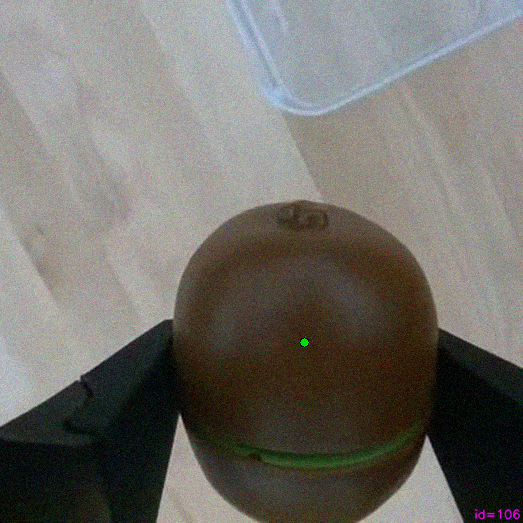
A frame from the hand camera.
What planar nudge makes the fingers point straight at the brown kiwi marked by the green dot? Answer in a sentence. The sideways and vertical offset from the gripper's axis to the brown kiwi marked by the green dot is 0.003 m left and 0.018 m up.
